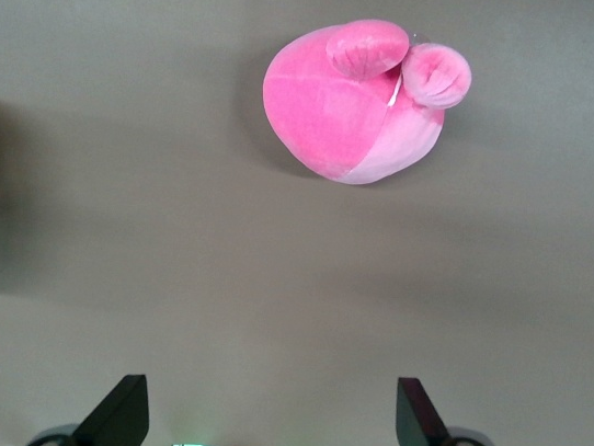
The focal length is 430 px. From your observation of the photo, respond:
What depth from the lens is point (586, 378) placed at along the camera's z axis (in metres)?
0.626

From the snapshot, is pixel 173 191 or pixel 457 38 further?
pixel 173 191

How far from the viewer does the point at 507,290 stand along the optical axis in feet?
1.907

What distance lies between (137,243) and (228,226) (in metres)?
0.124

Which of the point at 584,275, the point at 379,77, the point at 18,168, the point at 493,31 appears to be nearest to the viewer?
the point at 379,77

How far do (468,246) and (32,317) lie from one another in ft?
2.009

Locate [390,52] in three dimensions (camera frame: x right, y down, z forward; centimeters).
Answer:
(6.8, -12.5, 31.0)

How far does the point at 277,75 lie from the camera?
0.412 meters

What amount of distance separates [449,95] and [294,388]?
1.574 feet

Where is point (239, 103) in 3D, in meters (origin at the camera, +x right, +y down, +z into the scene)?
(-0.068, -0.142, 0.508)

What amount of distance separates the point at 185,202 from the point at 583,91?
1.654 ft

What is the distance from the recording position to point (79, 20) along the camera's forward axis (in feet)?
1.573

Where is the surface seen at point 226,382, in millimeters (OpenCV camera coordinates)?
(-106, 240, 630)

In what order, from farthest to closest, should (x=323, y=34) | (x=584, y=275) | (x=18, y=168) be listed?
1. (x=584, y=275)
2. (x=18, y=168)
3. (x=323, y=34)

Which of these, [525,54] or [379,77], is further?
[525,54]

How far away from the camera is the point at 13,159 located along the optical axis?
528mm

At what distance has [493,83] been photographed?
499 mm

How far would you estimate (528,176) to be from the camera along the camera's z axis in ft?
1.747

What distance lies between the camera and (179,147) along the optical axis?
0.523 m

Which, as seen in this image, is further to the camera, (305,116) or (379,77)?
(305,116)

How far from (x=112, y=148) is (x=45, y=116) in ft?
0.275

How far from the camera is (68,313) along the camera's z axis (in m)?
0.595

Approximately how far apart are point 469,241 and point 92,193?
49.4cm
